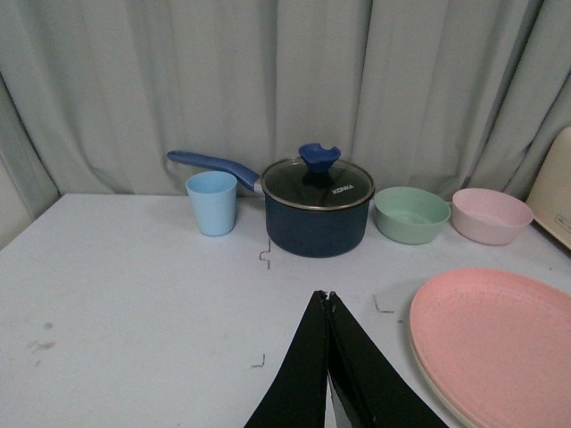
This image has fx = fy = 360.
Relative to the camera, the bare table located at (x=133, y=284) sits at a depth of 48 centimetres.
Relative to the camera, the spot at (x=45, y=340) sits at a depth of 40 centimetres.
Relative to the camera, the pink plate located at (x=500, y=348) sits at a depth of 38 centimetres.
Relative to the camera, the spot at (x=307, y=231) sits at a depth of 50 centimetres.
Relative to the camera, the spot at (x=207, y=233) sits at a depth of 57 centimetres.
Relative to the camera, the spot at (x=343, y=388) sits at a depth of 8 centimetres.
